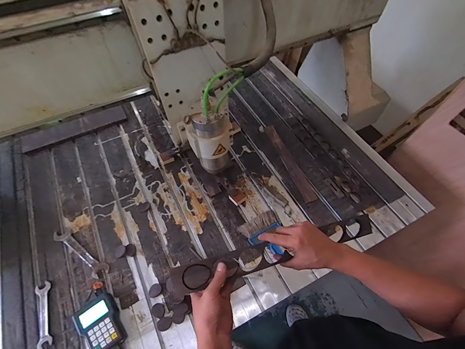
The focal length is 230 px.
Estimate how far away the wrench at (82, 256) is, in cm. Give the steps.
Edge pixels: (54, 233), (99, 277)
Actual size across the line of sight: about 21.6 cm
Size in the image = sqrt((99 - 54)^2 + (277 - 233)^2) = 63 px
Distance from the camera = focal length * actual size / size in the image = 230 * 21.6 / 63 = 78.9 cm
